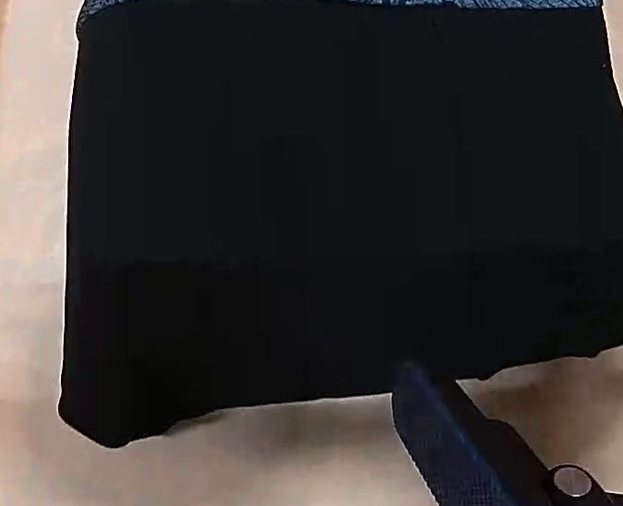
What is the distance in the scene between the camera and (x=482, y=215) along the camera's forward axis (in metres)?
0.24

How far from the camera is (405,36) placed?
24.1cm

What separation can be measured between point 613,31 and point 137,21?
32.3cm

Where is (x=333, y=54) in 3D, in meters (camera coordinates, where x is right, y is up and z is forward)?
(0.012, 0.082, 0.233)

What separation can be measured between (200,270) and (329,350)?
58mm

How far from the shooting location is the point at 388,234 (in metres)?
0.23

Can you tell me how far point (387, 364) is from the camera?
22.2cm

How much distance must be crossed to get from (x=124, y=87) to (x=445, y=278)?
153 mm

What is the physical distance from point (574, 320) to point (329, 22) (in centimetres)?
17.3

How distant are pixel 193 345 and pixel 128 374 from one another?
0.03m

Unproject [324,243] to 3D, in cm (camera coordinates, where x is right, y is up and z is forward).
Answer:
(0.5, 0.4, 22.2)

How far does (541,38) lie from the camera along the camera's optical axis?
0.26 m

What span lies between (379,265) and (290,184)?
0.05 m

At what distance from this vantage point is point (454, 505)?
0.10m

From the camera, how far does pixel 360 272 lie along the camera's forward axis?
0.22 meters

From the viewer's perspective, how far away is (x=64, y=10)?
283 millimetres

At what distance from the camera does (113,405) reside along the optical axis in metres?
0.20

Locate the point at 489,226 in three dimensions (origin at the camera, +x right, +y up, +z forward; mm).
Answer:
(78, 9, 238)
